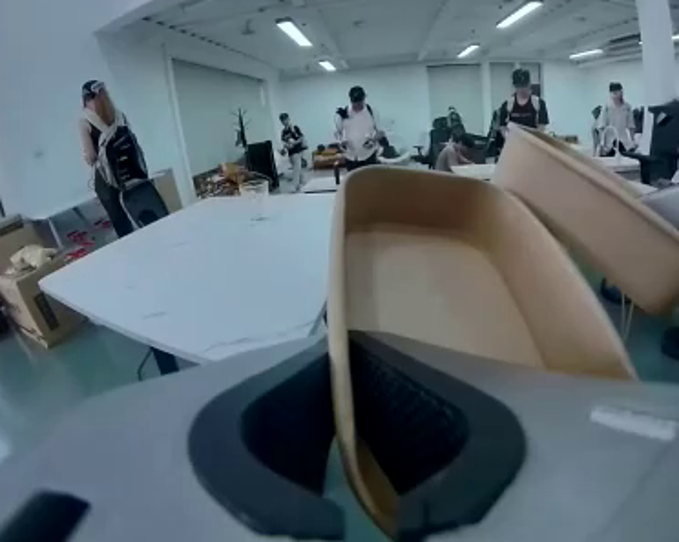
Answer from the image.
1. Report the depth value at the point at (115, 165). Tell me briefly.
Roughly 4.7 feet.
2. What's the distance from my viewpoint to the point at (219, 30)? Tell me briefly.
9.3 feet from the camera.
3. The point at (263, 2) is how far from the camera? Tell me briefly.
Approximately 7.4 feet.
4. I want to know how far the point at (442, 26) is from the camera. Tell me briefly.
Approximately 10.8 feet.
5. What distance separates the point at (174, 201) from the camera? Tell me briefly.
10.4 feet, roughly.
